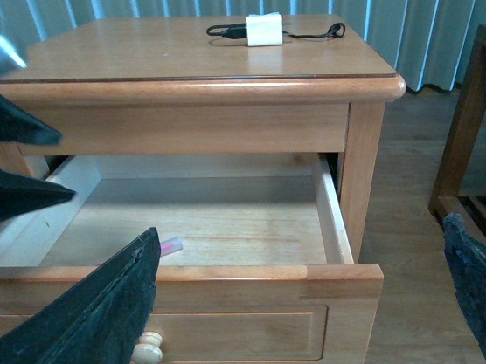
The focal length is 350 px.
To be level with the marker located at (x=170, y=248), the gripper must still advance 9 in.
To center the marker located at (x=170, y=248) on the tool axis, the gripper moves 5 in to the left and 9 in down.
